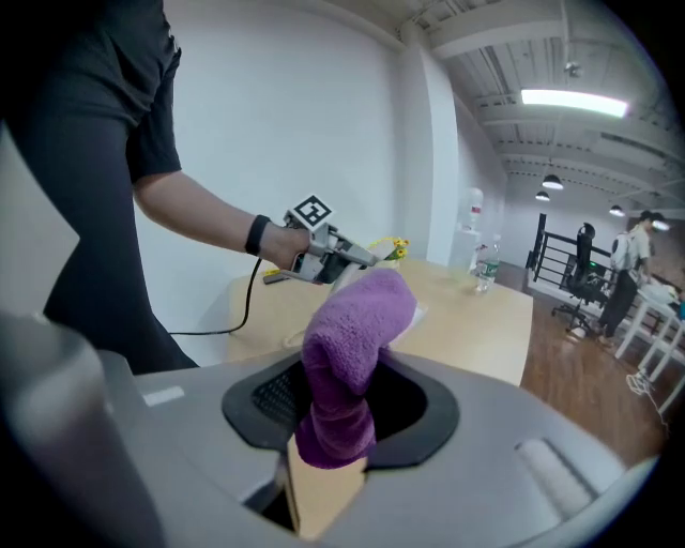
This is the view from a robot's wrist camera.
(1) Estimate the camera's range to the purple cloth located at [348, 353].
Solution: About 2.9 inches
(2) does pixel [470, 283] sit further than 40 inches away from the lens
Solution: Nope
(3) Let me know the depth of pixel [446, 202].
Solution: About 48.3 inches
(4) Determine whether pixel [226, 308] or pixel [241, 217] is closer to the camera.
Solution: Pixel [241, 217]
